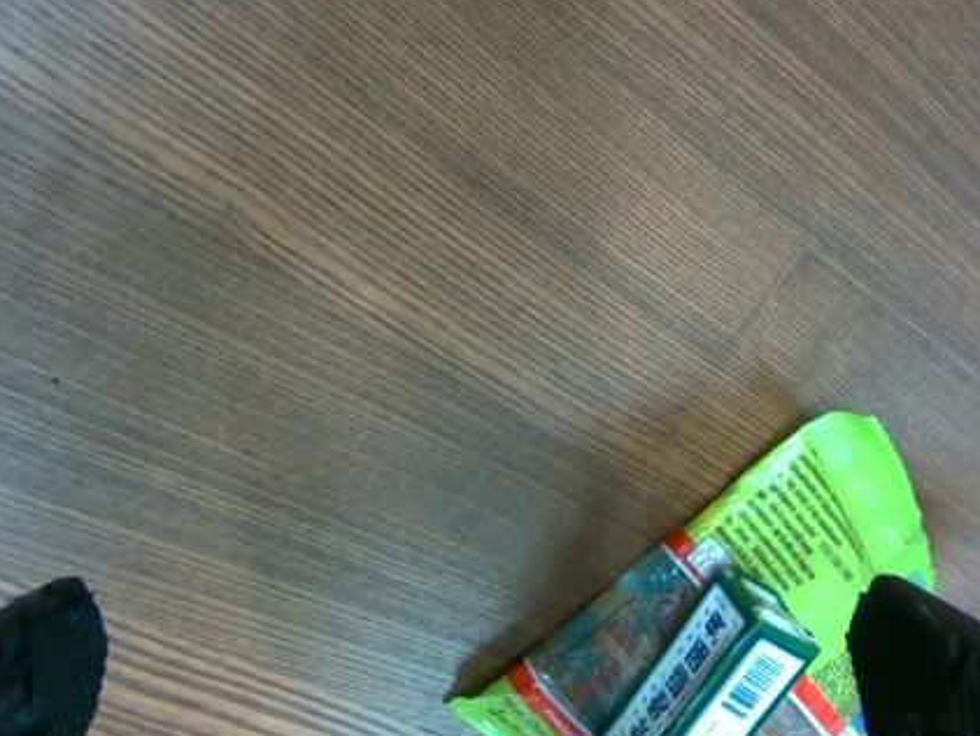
### Suppose the lens faces south horizontally: is the green packet at pixel (818, 511) more to the east or west of the image centre?
West

### Sweeping your eyes across from the left edge, would the box at pixel (713, 664) be seen before or after the midpoint?
After

### Of the right or left border of the picture, which does the box at pixel (713, 664) sit nearer to?
Right

